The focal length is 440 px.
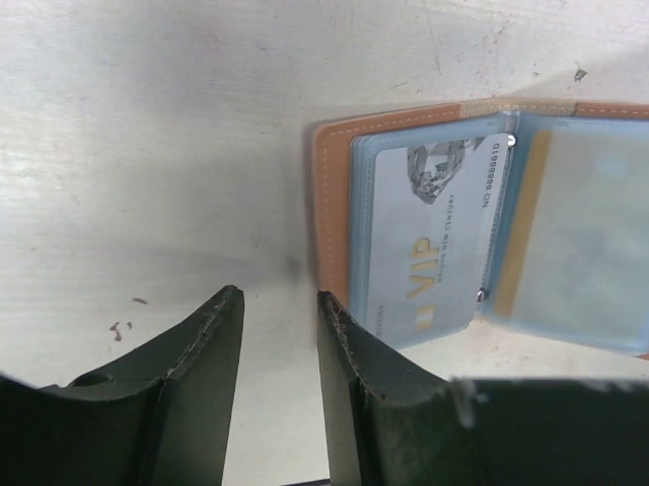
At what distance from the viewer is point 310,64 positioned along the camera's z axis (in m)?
0.14

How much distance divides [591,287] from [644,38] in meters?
0.10

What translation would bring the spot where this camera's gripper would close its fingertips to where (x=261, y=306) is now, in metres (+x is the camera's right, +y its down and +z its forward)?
(-0.010, 0.007, 0.027)

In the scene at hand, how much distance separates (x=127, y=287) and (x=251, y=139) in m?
0.07

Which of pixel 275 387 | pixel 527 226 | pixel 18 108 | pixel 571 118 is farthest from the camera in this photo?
pixel 275 387

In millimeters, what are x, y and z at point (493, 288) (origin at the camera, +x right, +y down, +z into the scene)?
(72, 20, 194)

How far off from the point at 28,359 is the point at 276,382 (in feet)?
0.33

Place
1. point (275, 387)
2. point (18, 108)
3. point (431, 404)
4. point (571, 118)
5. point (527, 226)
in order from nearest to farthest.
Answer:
point (431, 404) < point (18, 108) < point (571, 118) < point (527, 226) < point (275, 387)

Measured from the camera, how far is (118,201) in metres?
0.14

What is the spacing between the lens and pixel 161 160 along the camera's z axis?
137mm

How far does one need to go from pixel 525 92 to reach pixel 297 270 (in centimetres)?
11.0

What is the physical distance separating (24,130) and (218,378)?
0.298 feet

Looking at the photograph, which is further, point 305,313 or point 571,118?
point 305,313

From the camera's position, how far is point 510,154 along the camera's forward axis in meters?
0.17

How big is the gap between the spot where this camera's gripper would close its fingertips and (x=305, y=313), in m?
0.04

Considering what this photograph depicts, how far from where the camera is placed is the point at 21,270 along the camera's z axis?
13.8 centimetres

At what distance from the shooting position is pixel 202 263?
15.8 cm

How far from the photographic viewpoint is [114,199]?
0.14m

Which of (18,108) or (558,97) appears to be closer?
(18,108)

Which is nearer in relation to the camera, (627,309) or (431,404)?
(431,404)

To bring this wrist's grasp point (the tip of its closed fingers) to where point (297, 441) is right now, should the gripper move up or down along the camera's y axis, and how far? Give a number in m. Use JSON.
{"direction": "down", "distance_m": 0.083}

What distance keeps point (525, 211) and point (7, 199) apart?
179 mm

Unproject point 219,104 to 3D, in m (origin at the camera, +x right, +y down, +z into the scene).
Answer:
(-0.033, -0.043, 0.135)

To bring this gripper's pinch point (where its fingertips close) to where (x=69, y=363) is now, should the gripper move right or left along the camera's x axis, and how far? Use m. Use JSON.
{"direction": "left", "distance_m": 0.081}

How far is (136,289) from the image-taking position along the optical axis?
154mm

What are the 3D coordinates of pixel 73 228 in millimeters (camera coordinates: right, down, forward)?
(-82, -5, 137)

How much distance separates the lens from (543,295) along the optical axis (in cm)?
18.8
